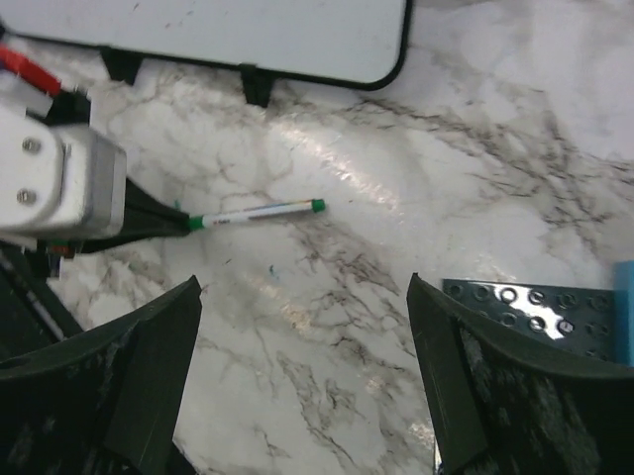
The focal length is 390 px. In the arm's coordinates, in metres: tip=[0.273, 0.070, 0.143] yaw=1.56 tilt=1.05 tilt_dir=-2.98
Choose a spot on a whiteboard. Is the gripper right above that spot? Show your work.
Whiteboard: at (351, 42)
Going straight down, the gripper lands at: (365, 294)
Error right in the image ≈ 0.005 m (measured in the arm's xy plane; from this camera angle, the point appears left of the landing spot)
Error up in the image ≈ 0.159 m
Image right, in the arm's axes = (cos(yaw), sin(yaw)) = (cos(1.56), sin(1.56)) = (0.011, 1.000)
Image up, in the arm's axes = (-sin(yaw), cos(yaw)) = (-1.000, 0.011)
Move = error right × image right + error up × image up = 0.005 × (0.011, 1.000) + 0.159 × (-1.000, 0.011) = (-0.159, 0.007) m
Goal = tip + move = (0.273, 0.070) + (-0.159, 0.007) = (0.114, 0.077) m
Length of the move = √((-0.159)² + 0.007²) = 0.159 m
Lined up (within 0.02 m)? 0.159 ≥ 0.02, so no
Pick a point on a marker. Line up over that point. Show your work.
Marker: at (205, 222)
Going straight down, the gripper lands at: (365, 294)
Error right in the image ≈ -0.124 m
Error up in the image ≈ 0.058 m
Image right, in the arm's axes = (cos(yaw), sin(yaw)) = (cos(1.56), sin(1.56)) = (0.011, 1.000)
Image up, in the arm's axes = (-sin(yaw), cos(yaw)) = (-1.000, 0.011)
Move = error right × image right + error up × image up = -0.124 × (0.011, 1.000) + 0.058 × (-1.000, 0.011) = (-0.059, -0.123) m
Goal = tip + move = (0.273, 0.070) + (-0.059, -0.123) = (0.214, -0.053) m
Length of the move = √((-0.059)² + (-0.123)²) = 0.136 m
Lined up before moving (within 0.02 m)? 0.136 ≥ 0.02, so no
